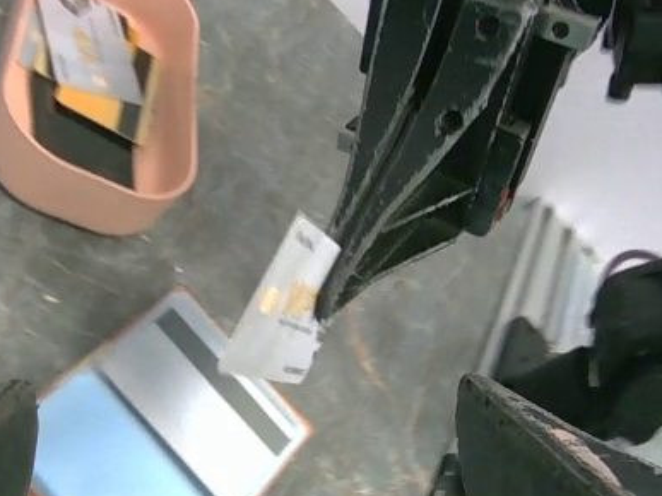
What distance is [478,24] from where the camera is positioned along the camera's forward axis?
0.847 feet

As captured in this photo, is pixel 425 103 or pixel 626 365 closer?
pixel 425 103

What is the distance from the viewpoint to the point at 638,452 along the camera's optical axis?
61.4 cm

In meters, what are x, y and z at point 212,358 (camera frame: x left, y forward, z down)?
(0.056, 0.345, 0.053)

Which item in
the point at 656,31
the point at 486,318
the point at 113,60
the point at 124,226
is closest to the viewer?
the point at 656,31

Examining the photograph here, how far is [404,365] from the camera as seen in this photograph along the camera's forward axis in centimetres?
48.0

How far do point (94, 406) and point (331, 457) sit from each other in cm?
14.4

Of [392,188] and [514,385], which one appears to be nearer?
[392,188]

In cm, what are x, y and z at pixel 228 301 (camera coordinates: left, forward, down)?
(5.7, 40.6, 3.0)

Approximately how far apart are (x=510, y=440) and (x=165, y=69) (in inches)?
15.51

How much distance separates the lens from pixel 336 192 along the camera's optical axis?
538 millimetres

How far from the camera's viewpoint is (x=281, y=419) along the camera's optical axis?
0.352m

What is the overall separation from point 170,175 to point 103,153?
1.51 inches

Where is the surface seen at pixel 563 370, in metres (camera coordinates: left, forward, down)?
(-0.147, 0.485, 0.079)

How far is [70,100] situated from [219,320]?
144 mm

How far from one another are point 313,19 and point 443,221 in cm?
40.4

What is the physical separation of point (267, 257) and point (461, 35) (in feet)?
0.721

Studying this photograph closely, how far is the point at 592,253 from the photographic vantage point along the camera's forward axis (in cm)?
78.8

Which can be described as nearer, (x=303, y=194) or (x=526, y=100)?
(x=526, y=100)

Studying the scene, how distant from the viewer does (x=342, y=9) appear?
741 mm

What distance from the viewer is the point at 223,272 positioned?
1.363 feet

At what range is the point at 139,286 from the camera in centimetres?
37.0

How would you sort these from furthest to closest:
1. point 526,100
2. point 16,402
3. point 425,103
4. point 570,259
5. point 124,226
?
1. point 570,259
2. point 124,226
3. point 526,100
4. point 425,103
5. point 16,402
